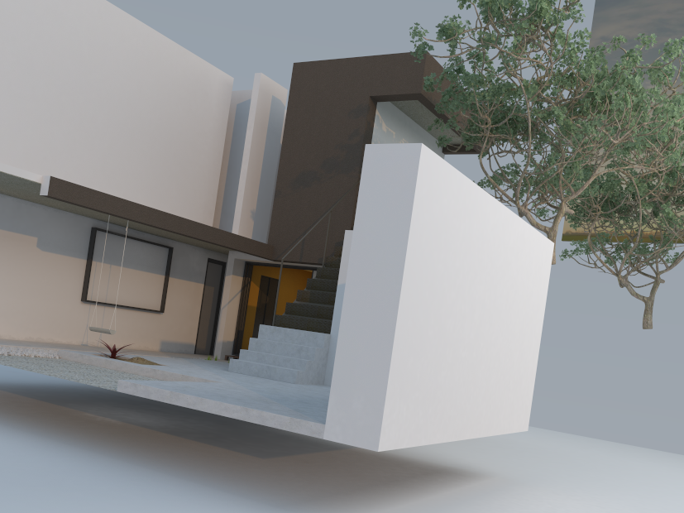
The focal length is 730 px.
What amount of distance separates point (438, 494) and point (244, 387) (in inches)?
93.8

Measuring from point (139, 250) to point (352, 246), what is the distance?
8.52 metres

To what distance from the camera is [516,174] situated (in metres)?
13.1

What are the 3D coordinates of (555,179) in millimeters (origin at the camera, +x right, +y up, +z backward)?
(3534, 1264, -12479)

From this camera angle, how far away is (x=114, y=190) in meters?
12.9

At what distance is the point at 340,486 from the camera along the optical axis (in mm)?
7011

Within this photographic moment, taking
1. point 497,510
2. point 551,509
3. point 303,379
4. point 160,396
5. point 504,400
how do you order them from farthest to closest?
point 303,379, point 504,400, point 551,509, point 497,510, point 160,396

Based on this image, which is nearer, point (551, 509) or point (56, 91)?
point (551, 509)

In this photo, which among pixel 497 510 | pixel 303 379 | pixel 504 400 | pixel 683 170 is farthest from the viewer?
pixel 683 170

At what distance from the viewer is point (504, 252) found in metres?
7.60

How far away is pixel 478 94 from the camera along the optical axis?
430 inches

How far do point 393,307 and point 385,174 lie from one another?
3.42 feet

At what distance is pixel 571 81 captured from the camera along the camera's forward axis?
11053 millimetres

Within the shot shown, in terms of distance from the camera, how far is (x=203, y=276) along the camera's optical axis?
49.4ft

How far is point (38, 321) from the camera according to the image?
38.0 feet

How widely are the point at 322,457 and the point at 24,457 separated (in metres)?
3.54

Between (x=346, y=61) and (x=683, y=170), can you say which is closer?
(x=346, y=61)

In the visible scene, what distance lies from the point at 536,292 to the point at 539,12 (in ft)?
11.1

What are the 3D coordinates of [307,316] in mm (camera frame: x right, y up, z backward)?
(-532, -919, -11153)

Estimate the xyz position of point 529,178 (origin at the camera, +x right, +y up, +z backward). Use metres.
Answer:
(3.14, 1.29, -12.60)

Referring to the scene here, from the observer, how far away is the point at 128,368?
8988 mm

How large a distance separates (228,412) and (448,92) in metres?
6.93

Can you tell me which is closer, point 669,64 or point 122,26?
point 669,64
